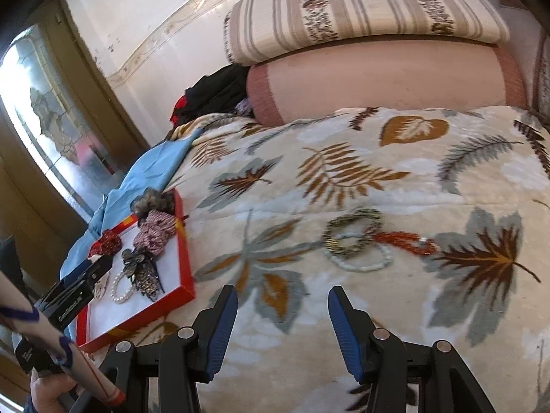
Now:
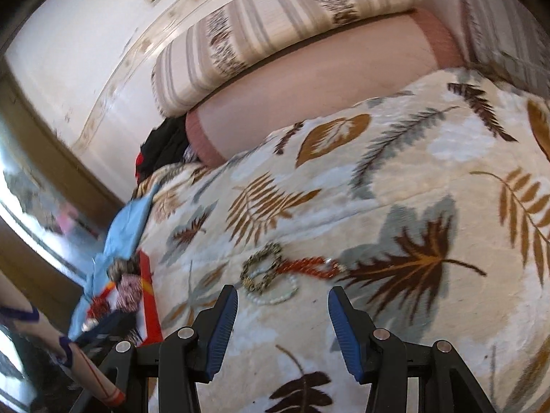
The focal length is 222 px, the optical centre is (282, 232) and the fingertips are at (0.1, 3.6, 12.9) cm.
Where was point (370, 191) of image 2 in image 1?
[456, 188]
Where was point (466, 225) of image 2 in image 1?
[529, 240]
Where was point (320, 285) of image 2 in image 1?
[414, 261]
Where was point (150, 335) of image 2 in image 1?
[183, 285]
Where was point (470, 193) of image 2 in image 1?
[532, 216]
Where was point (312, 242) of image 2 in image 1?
[405, 218]
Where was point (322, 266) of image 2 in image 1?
[416, 243]
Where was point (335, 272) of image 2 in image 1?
[431, 251]
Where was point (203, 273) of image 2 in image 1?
[268, 225]
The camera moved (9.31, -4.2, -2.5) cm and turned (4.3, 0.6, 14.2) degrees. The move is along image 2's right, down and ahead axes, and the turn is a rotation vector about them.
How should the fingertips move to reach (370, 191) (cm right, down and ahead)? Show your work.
In image 1: (456, 188)
Lens distortion: too large to triangulate
Depth by eye ≈ 24.0 cm
Right of the camera ≈ 10.3 cm
Down from the camera ≈ -4.8 cm
Offset = (right, down, depth) − fingertips = (10.3, -4.8, 24.0) − (0.1, 3.6, 12.9) = (10.2, -8.4, 11.1) cm
Between the fingers? no
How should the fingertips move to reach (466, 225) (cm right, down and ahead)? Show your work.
In image 1: (529, 240)
Lens distortion: too large to triangulate
Depth by eye ≈ 15.1 cm
Right of the camera ≈ 17.0 cm
Down from the camera ≈ -0.7 cm
Offset = (right, down, depth) − fingertips = (17.0, -0.7, 15.1) − (0.1, 3.6, 12.9) = (16.9, -4.3, 2.2) cm
Between the fingers? no
